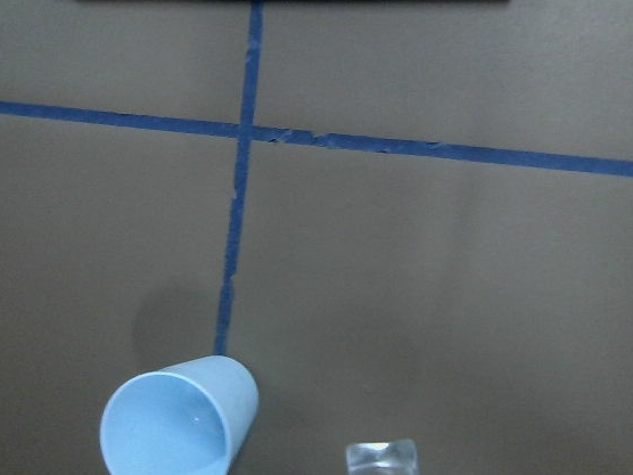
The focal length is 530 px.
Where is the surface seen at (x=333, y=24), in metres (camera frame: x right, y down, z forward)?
(0.011, -0.142, 0.349)

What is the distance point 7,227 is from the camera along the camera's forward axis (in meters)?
0.40

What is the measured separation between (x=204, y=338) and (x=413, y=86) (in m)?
0.22

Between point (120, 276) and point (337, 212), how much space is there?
16.4 centimetres

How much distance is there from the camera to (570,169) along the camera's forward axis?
0.32m

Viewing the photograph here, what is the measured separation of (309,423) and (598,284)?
8.08 inches

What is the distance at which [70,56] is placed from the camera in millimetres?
389

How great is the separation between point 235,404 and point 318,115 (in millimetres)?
189

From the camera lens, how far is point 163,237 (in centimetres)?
37.5

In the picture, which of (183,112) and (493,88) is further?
(183,112)

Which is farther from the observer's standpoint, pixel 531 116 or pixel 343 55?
pixel 343 55

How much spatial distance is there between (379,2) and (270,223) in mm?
163

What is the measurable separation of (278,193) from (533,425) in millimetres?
221

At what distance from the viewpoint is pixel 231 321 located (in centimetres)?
36.5

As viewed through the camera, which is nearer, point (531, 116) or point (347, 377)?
point (531, 116)

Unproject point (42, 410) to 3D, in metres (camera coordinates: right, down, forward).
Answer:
(-0.201, 0.127, 0.395)

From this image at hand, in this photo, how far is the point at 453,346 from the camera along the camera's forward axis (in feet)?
1.10

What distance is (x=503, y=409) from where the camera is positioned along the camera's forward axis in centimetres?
32.9

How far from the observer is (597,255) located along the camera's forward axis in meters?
0.32

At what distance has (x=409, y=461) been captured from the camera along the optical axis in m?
0.17

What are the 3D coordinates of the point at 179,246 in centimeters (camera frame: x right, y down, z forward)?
(-9.6, 0.6, 37.3)
